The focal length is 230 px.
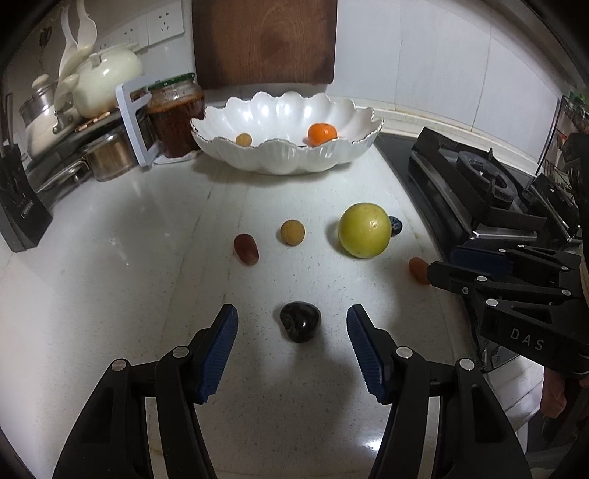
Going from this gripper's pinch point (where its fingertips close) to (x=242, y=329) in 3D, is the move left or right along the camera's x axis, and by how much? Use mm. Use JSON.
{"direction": "left", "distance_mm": 37}

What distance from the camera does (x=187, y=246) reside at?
21.2 cm

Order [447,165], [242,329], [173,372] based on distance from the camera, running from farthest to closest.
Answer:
[447,165], [242,329], [173,372]

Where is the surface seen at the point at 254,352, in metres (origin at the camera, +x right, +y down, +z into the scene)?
(-0.026, 0.073, 0.148)

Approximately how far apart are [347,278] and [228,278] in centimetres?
10.1

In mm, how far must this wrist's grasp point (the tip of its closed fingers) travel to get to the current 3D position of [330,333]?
47

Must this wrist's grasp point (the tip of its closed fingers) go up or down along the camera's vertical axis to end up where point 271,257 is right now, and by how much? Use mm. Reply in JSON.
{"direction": "up", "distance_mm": 29}

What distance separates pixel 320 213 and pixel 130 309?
0.709 ft

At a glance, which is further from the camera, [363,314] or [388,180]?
[388,180]

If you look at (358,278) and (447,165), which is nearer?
(358,278)

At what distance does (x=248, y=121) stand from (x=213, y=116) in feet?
0.23

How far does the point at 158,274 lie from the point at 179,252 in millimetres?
31

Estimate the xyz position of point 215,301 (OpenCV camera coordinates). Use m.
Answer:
(-0.062, 0.042, 0.174)

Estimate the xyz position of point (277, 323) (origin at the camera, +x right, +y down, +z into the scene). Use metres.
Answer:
(-0.011, 0.055, 0.162)

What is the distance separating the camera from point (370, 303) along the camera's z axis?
6.75 inches

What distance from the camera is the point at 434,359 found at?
5.35 inches

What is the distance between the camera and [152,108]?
0.845 feet

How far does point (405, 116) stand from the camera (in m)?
0.40

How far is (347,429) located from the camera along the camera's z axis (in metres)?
0.11

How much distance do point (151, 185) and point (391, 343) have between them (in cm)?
36.1

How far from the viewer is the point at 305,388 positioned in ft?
0.43

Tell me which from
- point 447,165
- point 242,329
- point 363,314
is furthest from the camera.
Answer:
point 447,165

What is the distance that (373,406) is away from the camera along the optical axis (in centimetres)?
11.9

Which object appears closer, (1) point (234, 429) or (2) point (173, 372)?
(2) point (173, 372)

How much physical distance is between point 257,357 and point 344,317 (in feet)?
0.24

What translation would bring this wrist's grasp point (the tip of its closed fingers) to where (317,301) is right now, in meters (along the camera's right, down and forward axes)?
(0.020, 0.006, 0.043)

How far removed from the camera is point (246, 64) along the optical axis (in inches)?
12.36
